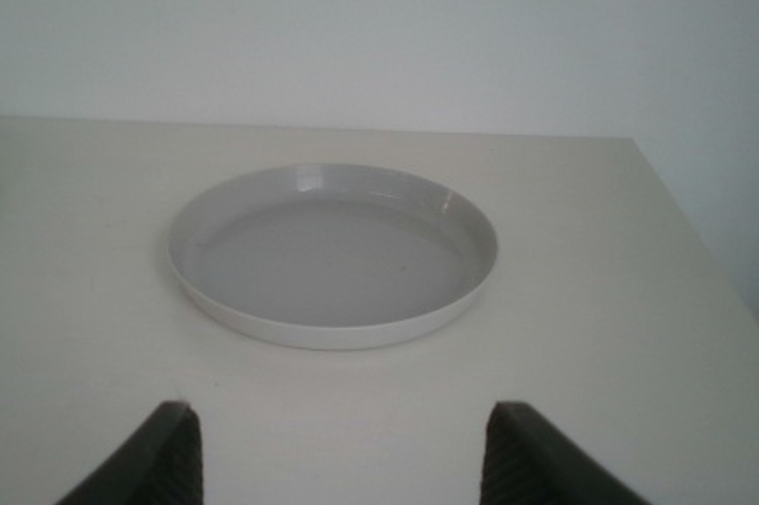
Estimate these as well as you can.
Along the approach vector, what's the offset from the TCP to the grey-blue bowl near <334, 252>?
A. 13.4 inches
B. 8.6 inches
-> A
